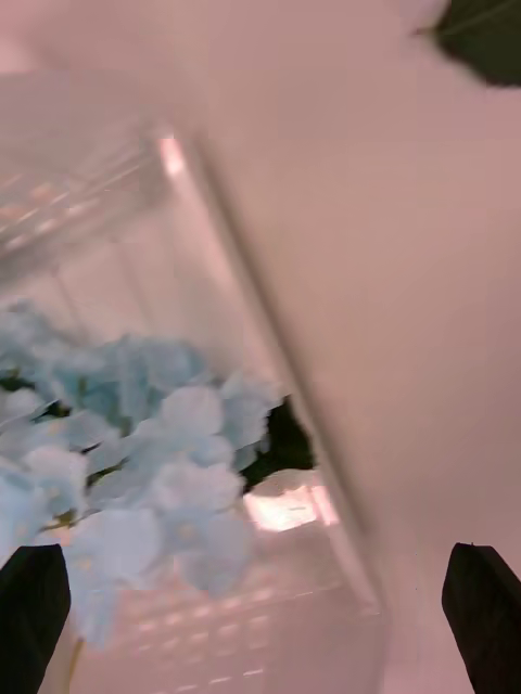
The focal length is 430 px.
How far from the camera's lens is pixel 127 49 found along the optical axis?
10.48 inches

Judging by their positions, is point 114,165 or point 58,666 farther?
point 58,666

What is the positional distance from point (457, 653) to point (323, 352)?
251 millimetres

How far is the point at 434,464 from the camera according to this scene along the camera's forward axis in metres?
0.289

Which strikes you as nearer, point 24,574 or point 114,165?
point 24,574

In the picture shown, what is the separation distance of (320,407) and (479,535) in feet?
0.470

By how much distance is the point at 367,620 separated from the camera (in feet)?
0.916

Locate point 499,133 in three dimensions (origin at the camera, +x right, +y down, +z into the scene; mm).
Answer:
(140, -124, 244)

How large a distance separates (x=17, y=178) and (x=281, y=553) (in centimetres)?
29.7

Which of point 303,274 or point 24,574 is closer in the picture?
point 24,574

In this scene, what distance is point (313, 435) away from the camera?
287mm

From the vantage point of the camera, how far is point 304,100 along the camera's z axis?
25.7 centimetres

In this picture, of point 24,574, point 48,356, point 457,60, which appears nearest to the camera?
point 24,574

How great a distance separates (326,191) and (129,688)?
1.183 ft

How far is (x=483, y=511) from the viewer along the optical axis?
0.953ft

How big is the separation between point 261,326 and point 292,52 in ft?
0.550

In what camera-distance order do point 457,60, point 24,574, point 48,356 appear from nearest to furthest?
1. point 24,574
2. point 457,60
3. point 48,356

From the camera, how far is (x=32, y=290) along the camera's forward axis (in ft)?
0.963

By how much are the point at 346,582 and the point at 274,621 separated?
5.8 centimetres

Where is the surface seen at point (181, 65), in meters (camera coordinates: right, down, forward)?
(-0.048, -0.176, 0.263)

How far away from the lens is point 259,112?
0.262m

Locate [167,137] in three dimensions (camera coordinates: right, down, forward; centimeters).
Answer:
(-5.8, -13.6, 27.2)

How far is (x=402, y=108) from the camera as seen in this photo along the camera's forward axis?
0.819 ft
